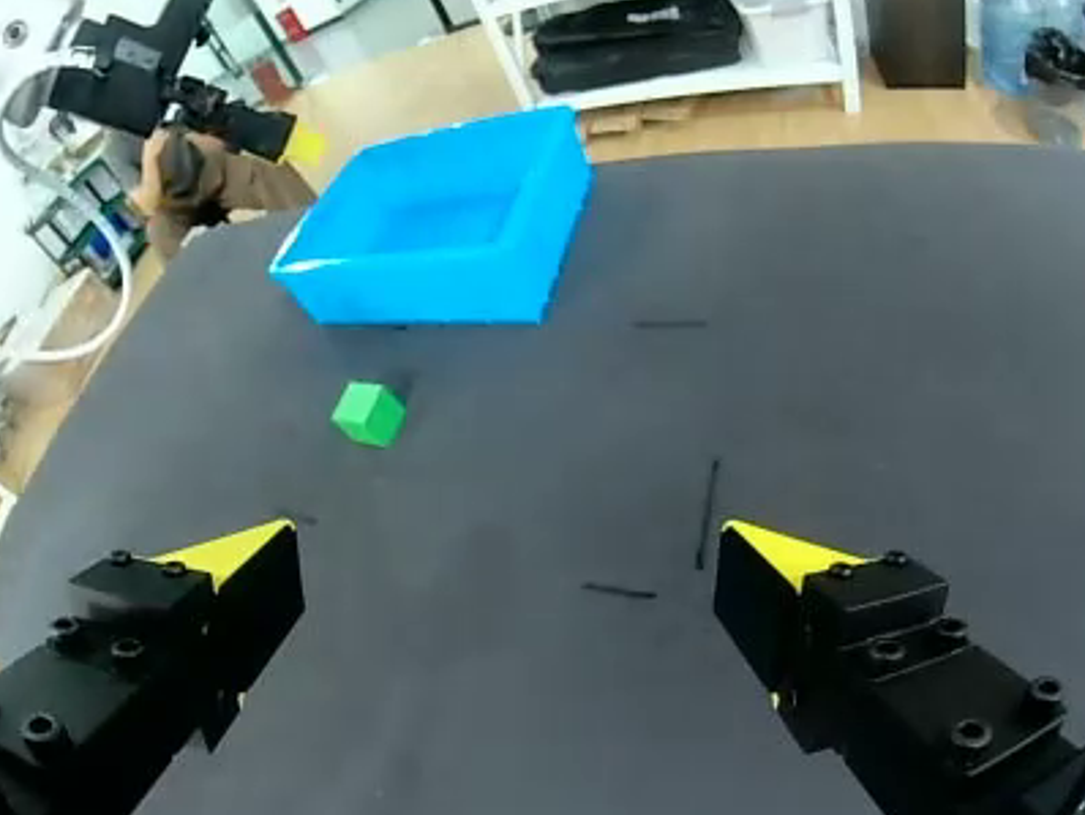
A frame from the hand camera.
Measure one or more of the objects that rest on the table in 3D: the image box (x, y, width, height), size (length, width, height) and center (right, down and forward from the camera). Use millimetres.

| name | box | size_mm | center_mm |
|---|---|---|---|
| green cube | [333, 382, 73, 65] | [35, 33, 27] | [-110, 10, 368] |

